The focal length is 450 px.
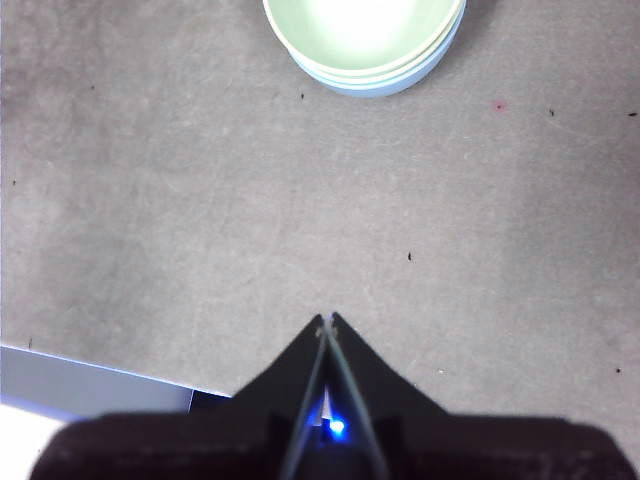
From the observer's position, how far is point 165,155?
409 millimetres

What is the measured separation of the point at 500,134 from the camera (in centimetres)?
34.3

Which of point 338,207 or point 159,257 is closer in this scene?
point 338,207

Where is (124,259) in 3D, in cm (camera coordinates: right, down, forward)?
(-18.2, 1.9, 40.4)

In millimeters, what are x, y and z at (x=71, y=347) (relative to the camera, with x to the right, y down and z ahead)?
(-229, 97, 404)

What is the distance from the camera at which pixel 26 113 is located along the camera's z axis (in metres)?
0.454

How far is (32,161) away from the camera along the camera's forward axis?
444 millimetres

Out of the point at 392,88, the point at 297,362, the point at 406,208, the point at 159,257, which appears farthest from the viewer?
the point at 159,257

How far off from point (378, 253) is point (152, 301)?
200 millimetres

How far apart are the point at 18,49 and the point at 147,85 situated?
170 mm

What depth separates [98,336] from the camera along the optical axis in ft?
1.311

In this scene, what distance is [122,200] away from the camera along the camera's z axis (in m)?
0.413

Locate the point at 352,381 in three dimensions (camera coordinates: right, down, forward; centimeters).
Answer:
(0.5, 2.9, 9.1)

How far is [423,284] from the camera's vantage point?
0.341 meters

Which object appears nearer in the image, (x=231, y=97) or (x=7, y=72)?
(x=231, y=97)

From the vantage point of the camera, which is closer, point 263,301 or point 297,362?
point 297,362

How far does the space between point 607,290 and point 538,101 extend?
0.477 ft

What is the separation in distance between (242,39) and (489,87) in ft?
0.720

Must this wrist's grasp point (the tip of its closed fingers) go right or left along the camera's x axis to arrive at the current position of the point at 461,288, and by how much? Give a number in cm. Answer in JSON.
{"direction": "right", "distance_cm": 9.9}

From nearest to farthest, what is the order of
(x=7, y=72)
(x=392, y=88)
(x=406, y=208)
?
(x=392, y=88) < (x=406, y=208) < (x=7, y=72)

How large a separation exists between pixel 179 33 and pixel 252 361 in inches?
12.14

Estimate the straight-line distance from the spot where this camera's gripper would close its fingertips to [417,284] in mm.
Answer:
219

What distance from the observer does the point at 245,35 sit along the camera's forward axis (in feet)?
1.342

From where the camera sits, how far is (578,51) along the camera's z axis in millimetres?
338

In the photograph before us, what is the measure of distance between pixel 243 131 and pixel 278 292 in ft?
0.475

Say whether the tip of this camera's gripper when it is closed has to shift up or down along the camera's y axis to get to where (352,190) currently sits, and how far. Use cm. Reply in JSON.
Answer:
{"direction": "up", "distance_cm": 6.5}

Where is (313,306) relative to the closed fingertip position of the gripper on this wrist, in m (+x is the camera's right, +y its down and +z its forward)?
(-0.011, 0.028, 0.225)
